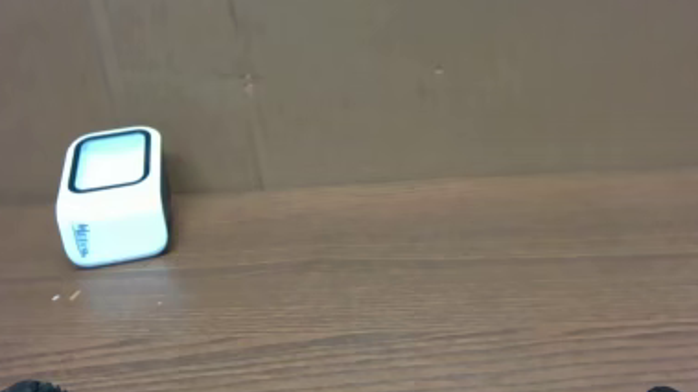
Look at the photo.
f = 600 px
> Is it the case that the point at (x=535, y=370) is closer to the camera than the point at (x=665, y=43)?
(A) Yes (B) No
(A)
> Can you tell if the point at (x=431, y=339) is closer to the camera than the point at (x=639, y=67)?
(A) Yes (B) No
(A)
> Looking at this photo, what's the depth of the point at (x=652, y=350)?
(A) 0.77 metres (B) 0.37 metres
(B)
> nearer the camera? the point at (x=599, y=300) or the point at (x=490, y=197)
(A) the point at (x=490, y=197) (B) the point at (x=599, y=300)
(B)
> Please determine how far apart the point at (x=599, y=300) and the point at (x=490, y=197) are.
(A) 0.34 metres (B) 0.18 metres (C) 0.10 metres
(B)
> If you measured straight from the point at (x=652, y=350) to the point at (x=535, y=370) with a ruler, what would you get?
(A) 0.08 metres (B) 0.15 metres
(A)
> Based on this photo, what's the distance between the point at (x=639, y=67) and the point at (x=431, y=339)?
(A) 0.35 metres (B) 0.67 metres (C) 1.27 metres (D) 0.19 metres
(A)
